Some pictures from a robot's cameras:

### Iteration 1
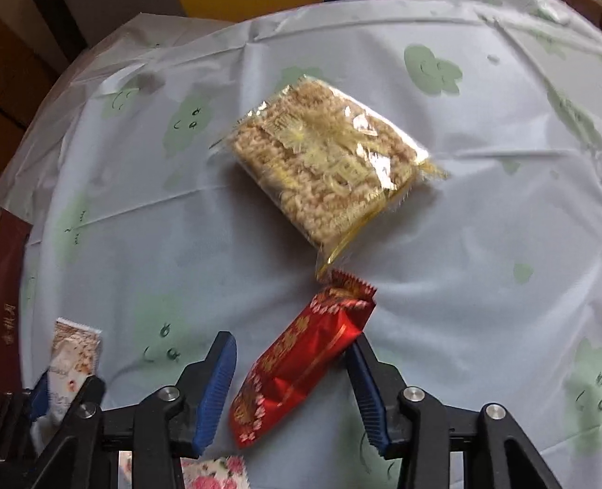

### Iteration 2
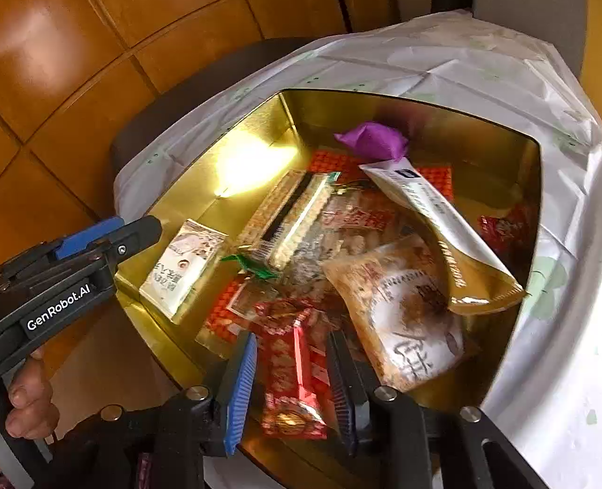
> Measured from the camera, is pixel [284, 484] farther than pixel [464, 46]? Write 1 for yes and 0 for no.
0
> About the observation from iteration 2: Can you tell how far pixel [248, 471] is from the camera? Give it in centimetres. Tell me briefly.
Approximately 13.6 centimeters.
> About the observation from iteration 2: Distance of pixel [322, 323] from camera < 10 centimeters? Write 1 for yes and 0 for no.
0
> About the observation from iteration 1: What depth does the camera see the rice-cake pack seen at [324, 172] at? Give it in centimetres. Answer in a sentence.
The depth is 13.3 centimeters.
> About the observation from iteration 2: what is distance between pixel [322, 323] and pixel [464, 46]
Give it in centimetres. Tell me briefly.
Looks like 53.1 centimeters.
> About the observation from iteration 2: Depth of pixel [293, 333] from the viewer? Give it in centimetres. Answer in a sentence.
I'd say 15.0 centimeters.
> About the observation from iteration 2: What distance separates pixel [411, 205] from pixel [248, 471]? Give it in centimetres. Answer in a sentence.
I get 19.4 centimeters.
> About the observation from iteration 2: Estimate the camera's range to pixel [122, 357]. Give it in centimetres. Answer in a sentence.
That's 81.2 centimeters.
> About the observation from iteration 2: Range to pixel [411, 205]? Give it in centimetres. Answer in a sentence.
That's 16.7 centimeters.
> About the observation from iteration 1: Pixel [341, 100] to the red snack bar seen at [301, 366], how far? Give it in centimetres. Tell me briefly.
Somewhere around 13.7 centimeters.
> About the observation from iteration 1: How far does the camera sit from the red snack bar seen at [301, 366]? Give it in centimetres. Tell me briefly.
About 10.1 centimeters from the camera.
